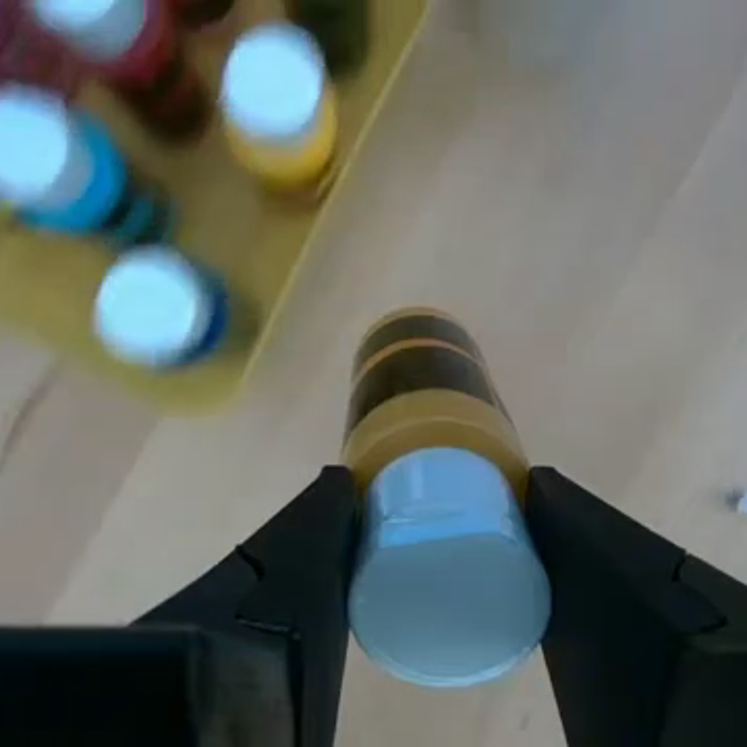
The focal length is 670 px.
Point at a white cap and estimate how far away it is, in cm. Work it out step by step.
Position in the image: (453, 590)
Endpoints: (449, 449), (449, 685)
Apparent span = 685 - 449 = 236 px
Physical span ~ 3.3 cm
Distance = focal length * physical span / apparent span = 670 * 3.3 / 236 = 9.4 cm
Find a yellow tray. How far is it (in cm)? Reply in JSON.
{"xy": [5, 270], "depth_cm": 27.5}
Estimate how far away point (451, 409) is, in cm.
11.1
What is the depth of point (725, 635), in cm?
5.8
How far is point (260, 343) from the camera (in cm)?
28.1
